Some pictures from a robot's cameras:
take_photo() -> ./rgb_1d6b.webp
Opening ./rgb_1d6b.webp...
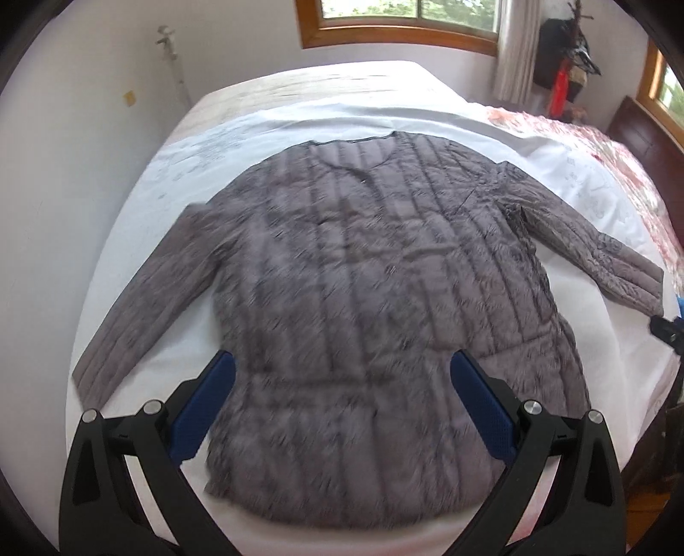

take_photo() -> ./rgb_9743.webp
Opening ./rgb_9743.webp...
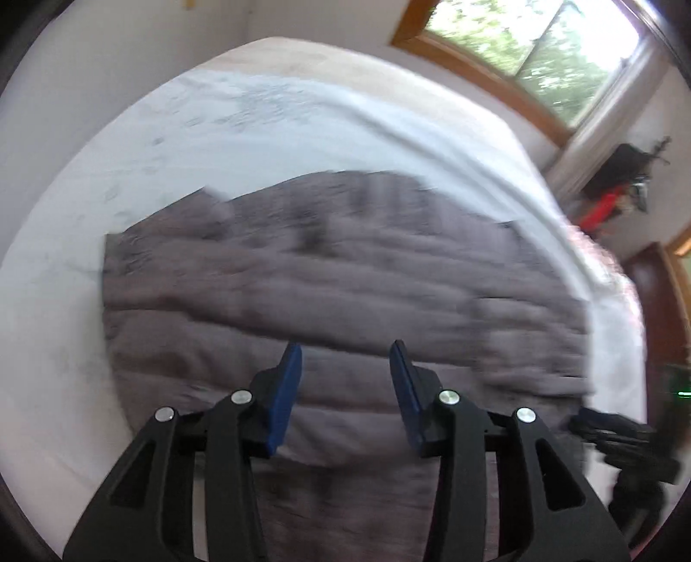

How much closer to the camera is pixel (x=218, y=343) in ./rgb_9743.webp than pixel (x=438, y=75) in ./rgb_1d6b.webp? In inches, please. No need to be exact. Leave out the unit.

47

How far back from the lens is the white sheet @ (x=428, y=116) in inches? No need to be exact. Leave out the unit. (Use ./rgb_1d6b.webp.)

20

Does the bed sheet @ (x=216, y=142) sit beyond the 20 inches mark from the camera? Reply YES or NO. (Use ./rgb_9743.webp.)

NO

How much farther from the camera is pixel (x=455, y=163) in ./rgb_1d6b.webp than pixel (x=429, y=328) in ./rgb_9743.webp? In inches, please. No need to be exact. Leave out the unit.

7

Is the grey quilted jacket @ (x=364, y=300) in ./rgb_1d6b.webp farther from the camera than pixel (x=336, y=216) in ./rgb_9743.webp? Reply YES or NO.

YES

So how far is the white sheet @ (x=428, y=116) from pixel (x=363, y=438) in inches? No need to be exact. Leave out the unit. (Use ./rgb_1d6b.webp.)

25

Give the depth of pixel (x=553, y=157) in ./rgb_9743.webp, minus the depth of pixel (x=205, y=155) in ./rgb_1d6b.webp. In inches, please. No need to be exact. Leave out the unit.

32

